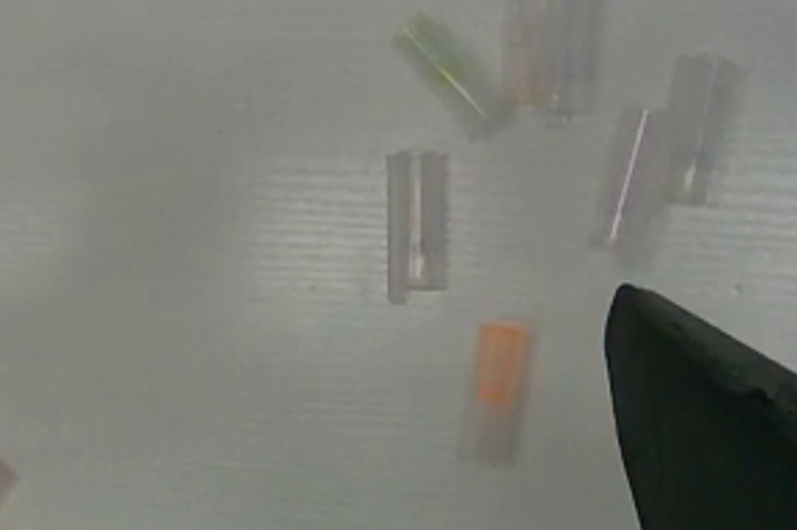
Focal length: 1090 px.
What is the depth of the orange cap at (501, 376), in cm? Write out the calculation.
Physical size ≈ 3.9 cm
Endpoints: (498, 465), (504, 323)
Apparent size = √((504 - 498)² + (465 - 323)²) = 142 px
Distance from the camera = focal length × physical size / apparent size = 1090 × 3.9 / 142 = 29.9 cm
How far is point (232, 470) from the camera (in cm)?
32.3
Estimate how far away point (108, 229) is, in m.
0.346
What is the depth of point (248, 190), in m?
0.334
